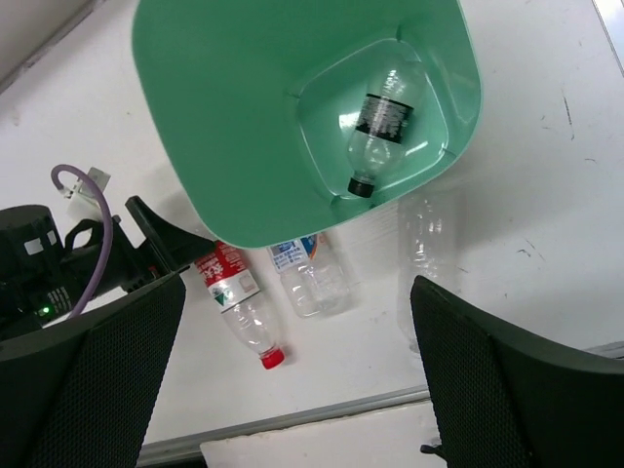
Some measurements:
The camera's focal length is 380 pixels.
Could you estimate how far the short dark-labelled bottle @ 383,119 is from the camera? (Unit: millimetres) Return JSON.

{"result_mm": 427}

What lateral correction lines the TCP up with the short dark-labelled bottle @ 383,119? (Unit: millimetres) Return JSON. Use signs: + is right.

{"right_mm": 84}

